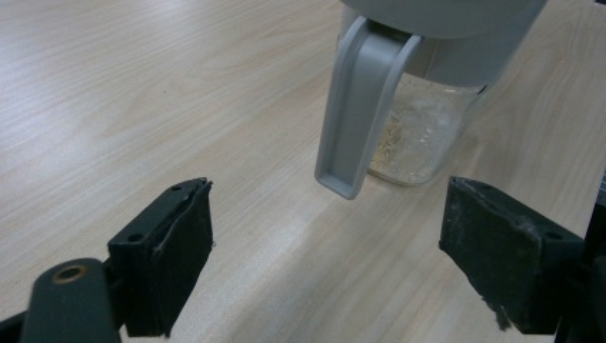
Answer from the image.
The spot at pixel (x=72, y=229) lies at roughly 0.148 m from the camera.
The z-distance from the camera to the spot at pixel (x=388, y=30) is 0.104 m.
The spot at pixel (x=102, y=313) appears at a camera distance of 0.050 m.
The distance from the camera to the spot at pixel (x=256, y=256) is 0.145 m.
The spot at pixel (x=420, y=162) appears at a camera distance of 0.158 m.
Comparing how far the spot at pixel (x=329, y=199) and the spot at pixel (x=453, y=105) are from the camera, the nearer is the spot at pixel (x=453, y=105).
